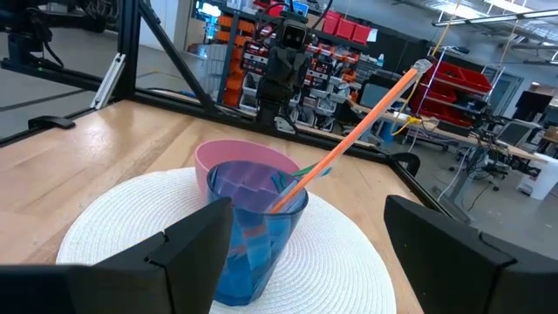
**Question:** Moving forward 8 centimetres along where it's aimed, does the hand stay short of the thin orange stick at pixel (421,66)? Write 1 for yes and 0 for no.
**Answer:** 1

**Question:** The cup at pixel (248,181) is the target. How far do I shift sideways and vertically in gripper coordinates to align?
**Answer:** left by 4.3 centimetres / down by 6.6 centimetres

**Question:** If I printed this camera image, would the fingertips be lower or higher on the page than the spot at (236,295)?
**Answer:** higher

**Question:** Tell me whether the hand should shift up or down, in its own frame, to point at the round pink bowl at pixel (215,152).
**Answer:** down

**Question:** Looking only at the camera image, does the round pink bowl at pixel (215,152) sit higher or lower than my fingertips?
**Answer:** higher

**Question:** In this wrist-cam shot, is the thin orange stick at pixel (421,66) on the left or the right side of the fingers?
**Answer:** right

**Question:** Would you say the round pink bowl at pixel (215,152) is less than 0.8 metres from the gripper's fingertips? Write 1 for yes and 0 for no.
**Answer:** 1

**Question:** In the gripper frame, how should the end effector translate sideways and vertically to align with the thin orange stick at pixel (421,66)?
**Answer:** right by 11.0 centimetres / up by 4.5 centimetres

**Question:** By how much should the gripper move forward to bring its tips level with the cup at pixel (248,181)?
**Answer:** 16.3 centimetres

